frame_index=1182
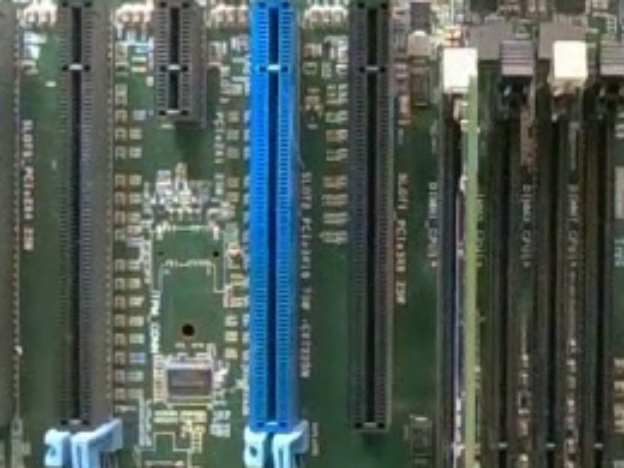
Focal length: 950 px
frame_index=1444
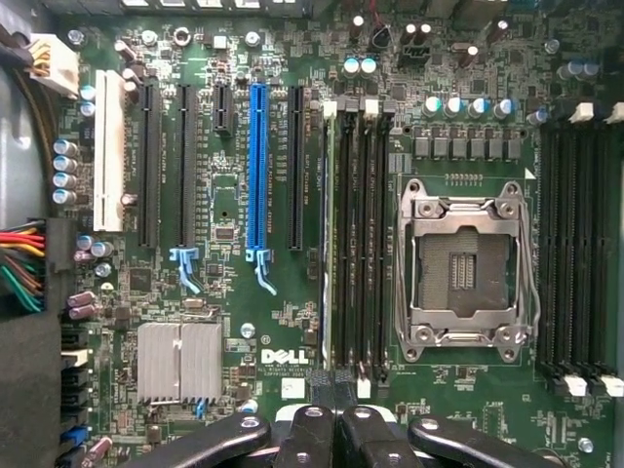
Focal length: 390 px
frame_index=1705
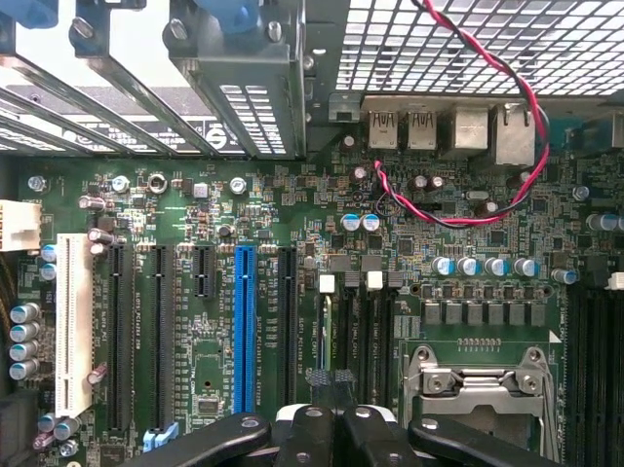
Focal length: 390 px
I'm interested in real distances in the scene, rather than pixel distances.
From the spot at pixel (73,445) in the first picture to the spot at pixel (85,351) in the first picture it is 1.9 centimeters.
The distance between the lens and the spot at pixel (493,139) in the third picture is 16.4 centimeters.
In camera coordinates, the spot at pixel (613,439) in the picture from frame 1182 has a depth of 19.7 centimeters.
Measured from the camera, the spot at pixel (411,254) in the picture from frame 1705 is 19.0 centimeters away.
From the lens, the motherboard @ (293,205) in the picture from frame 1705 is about 19.0 centimeters away.
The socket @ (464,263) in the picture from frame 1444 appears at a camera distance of 21.5 centimeters.
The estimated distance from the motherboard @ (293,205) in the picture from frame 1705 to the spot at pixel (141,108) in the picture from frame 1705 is 8.7 centimeters.
